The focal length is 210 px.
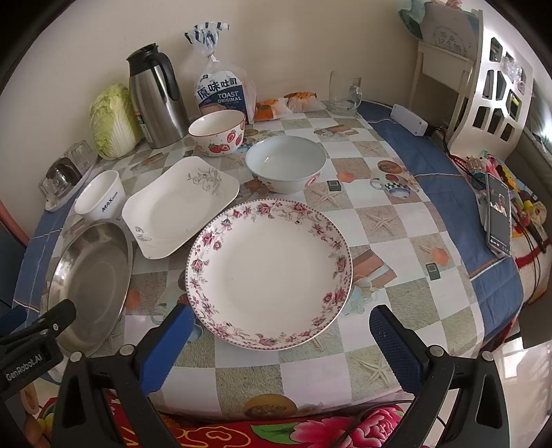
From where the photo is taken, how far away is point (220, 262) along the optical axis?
9.73 inches

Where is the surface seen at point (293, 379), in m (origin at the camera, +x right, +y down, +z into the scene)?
(0.014, 0.134, 0.176)

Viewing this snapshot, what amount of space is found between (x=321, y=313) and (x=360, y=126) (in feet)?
1.484

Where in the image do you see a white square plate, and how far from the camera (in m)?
(179,205), 0.307 m

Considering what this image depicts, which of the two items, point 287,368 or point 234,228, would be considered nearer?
point 287,368

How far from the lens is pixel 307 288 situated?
0.226m

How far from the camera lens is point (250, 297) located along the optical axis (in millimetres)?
224

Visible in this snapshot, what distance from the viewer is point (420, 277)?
22.8 cm

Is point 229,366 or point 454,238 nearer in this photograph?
point 229,366

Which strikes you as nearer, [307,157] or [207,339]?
[207,339]

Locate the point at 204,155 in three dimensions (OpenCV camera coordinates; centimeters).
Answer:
(-15.4, -17.8, 38.8)

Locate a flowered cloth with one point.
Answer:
(311, 431)

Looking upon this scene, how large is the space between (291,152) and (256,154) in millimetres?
56

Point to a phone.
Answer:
[499, 214]

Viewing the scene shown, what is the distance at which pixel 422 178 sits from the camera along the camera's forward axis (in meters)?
0.327

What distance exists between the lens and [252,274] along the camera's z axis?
239 mm

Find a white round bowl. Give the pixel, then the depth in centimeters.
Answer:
(286,162), 31.3 centimeters

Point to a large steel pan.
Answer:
(91, 276)

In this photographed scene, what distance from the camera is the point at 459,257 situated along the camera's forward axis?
23.5 centimetres

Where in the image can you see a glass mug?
[343, 91]

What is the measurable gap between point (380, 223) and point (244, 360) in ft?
0.810

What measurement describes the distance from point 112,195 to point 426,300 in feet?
1.663

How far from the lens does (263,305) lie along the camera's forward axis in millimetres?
218
